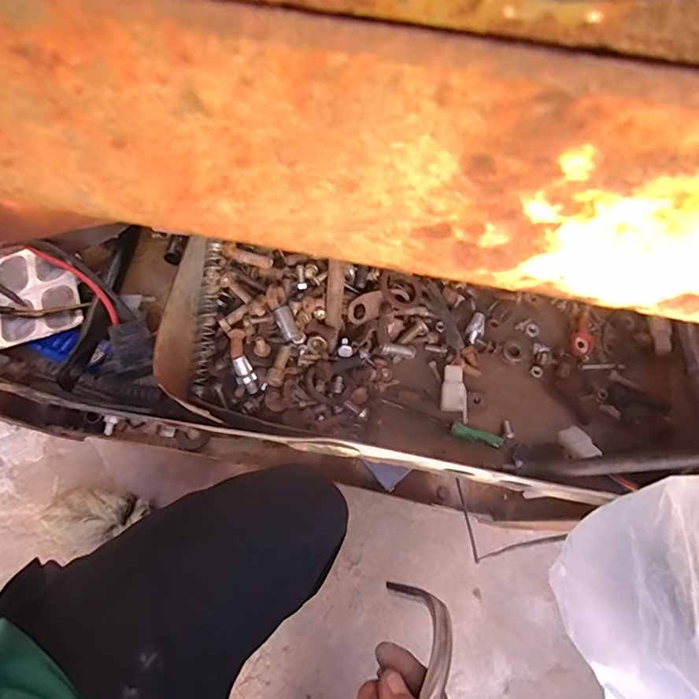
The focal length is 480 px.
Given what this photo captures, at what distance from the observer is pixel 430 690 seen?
31.6 cm

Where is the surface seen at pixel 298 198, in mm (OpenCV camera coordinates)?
(-7, -21, 65)

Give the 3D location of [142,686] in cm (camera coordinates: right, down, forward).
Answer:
(-17.1, 27.9, 39.3)

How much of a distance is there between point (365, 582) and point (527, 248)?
74.8 cm

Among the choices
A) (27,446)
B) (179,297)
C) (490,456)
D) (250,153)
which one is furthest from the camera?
(27,446)

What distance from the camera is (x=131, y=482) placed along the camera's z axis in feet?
2.529

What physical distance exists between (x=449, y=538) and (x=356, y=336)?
20.01 inches

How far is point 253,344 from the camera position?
0.323 metres

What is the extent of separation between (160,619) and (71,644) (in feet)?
0.250

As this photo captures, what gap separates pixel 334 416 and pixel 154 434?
46.8 cm

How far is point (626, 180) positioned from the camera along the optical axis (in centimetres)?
5.1

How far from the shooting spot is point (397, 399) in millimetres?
334

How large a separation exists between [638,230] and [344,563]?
74.9 centimetres

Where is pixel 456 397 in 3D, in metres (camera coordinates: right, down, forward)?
(0.072, 0.032, 0.320)

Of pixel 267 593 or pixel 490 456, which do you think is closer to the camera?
pixel 490 456

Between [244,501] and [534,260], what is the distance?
50.2 cm

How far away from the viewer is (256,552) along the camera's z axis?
46.8 centimetres

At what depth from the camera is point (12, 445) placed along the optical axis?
2.543 feet

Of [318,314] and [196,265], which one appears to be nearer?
[196,265]

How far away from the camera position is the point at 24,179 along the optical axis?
7.4cm

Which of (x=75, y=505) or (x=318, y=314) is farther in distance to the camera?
(x=75, y=505)

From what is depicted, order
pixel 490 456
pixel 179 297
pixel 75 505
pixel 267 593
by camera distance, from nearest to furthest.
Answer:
pixel 179 297, pixel 490 456, pixel 267 593, pixel 75 505

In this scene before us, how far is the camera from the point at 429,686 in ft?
1.044
